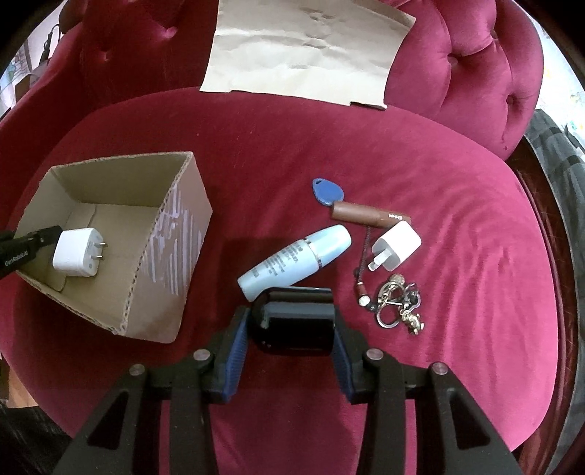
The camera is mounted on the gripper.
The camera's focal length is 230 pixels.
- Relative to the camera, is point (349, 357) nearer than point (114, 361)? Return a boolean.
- true
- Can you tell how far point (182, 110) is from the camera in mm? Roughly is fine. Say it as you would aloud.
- two hundred seventy-five millimetres
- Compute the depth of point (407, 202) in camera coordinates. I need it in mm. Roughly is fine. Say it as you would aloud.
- two hundred fifteen millimetres
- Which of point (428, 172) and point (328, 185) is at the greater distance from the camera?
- point (428, 172)
